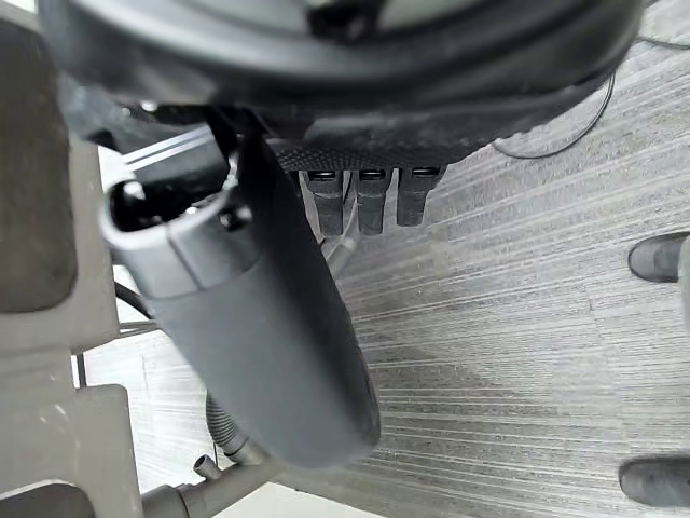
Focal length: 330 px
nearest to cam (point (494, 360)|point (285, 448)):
point (285, 448)
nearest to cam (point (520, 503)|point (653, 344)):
point (653, 344)
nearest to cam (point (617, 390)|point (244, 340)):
point (244, 340)
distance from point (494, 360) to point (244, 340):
68 cm
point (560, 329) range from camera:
57 cm
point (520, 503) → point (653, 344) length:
38 cm
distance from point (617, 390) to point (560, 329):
12 cm
